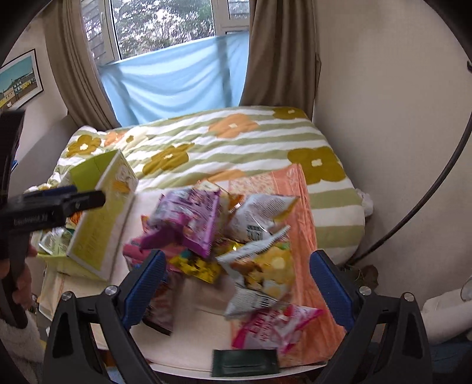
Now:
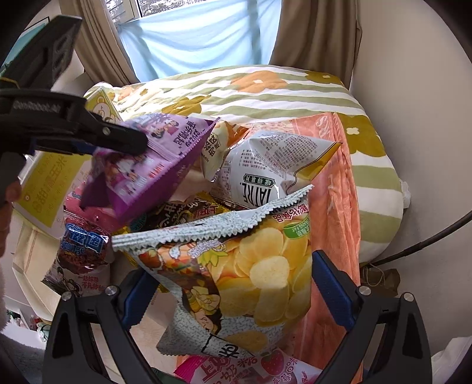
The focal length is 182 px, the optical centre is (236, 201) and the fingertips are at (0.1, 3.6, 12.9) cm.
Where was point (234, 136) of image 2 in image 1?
[233, 201]
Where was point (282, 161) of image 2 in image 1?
[266, 214]
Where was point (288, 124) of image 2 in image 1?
[267, 177]
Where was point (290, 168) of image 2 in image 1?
[270, 217]
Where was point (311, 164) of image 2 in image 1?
[282, 213]
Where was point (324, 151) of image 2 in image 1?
[289, 205]
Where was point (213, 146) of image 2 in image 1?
[218, 210]
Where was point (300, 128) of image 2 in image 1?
[276, 179]
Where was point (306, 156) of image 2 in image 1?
[278, 209]
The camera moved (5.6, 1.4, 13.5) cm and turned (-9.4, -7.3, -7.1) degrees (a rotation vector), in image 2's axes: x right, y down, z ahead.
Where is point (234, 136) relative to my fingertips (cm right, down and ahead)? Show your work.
Match in image 1: (233, 201)
Lens distortion: too large to triangulate
Estimated depth: about 22.3 cm
Right of the camera: about -0.2 cm
Down from the camera: about -8.3 cm
Offset = (right, down, depth) - fingertips = (-0.2, -8.3, 22.3) - (0.1, 3.6, 12.9) = (-0.3, -11.9, 9.4) cm
Between the fingers? no
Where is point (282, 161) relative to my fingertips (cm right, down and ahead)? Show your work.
Match in image 1: (266, 214)
Lens distortion: too large to triangulate
Estimated depth: about 16.5 cm
Right of the camera: about 4.4 cm
Down from the camera: about -3.8 cm
Offset = (right, down, depth) - fingertips = (4.4, -3.8, 16.5) - (0.1, 3.6, 12.9) = (4.3, -7.4, 3.6) cm
Between the fingers? no
